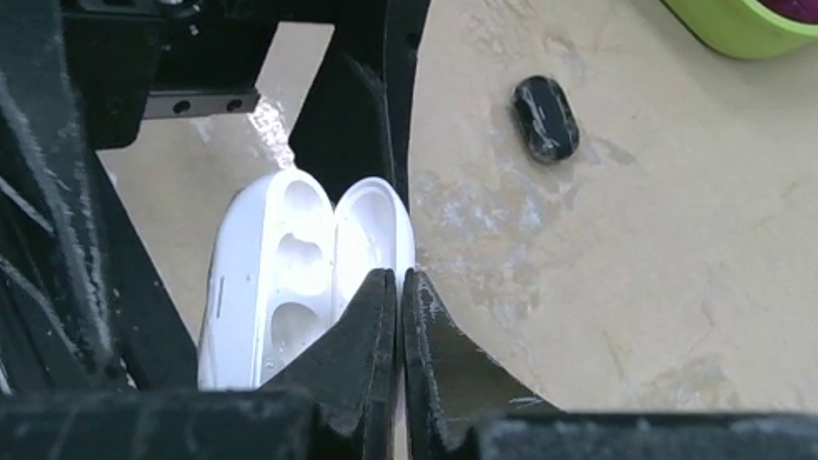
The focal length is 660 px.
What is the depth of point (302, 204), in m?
0.164
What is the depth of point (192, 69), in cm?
21.8
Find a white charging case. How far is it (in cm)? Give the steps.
Pixel: (295, 255)
Opposite edges: (205, 319), (394, 191)
Span in pixels = sqrt((394 - 205)**2 + (319 - 191)**2) = 228 px
True span ~ 5.4 cm
Depth = focal length * true span / span in pixels = 660 * 5.4 / 228 = 15.6 cm
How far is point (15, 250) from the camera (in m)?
0.162
